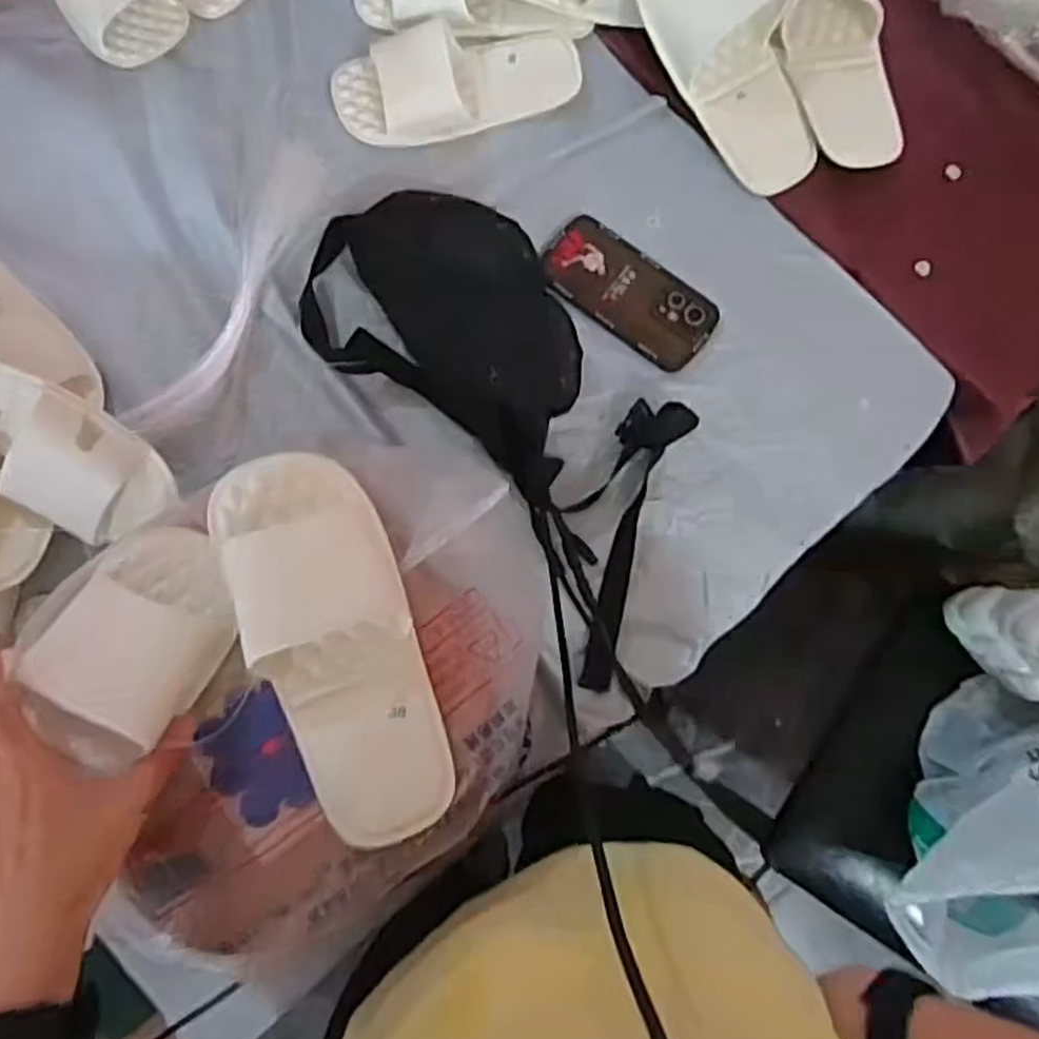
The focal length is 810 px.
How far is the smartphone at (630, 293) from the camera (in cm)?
75.8
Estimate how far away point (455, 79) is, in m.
0.752
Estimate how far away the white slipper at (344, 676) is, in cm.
47.6
